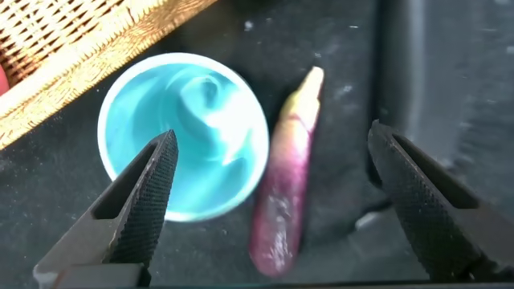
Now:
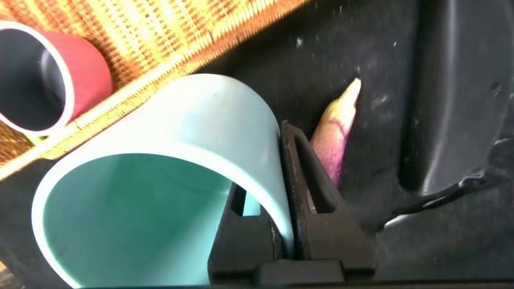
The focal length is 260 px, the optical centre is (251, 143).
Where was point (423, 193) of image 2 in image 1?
hidden
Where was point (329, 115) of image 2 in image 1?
[289, 110]
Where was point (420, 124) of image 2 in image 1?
[389, 113]
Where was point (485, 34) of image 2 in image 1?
[450, 10]
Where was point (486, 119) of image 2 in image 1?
[454, 104]
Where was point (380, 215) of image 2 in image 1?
[351, 214]
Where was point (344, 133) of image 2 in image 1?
[307, 130]
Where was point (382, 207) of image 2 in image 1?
[353, 206]
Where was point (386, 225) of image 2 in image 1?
[357, 225]
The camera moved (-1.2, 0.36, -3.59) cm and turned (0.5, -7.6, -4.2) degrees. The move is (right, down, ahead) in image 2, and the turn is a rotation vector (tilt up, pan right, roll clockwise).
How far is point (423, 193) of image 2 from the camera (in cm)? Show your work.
In image 1: hidden, so can't triangulate
Depth by eye ≈ 21.4 cm
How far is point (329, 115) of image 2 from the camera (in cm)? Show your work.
In image 1: (289, 110)
Lens distortion: small
Without the rotation = (289, 110) rotated by (-0.5, 7.6, 4.2) degrees = (327, 116)
Disparity in x = 327 - 329 = -2 px, too small to triangulate
Depth by eye ≈ 22.3 cm
